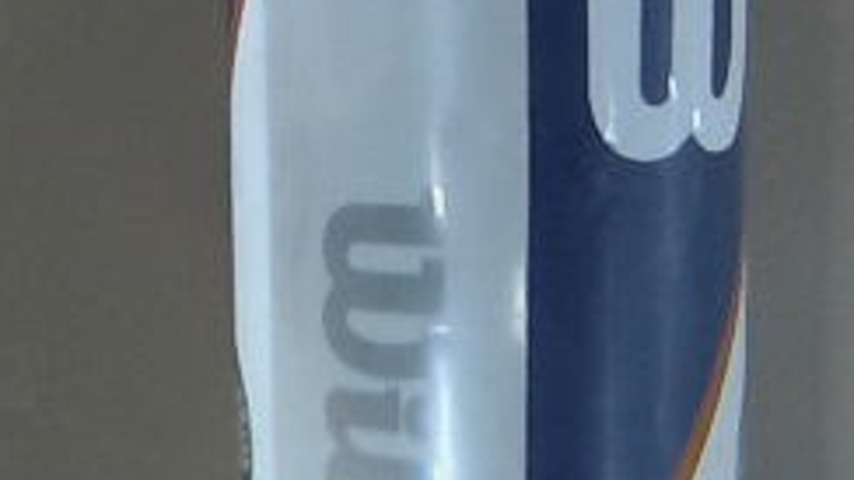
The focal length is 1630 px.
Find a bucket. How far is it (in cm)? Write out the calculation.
Location: (498, 394)
Edges: (239, 376), (743, 376)
Size in the image = 743 - 239 = 504 px
Physical size ≈ 6.8 cm
Depth = focal length * physical size / size in the image = 1630 * 6.8 / 504 = 22.0 cm
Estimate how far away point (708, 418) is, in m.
0.213
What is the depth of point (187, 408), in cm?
27.9
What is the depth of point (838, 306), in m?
0.286
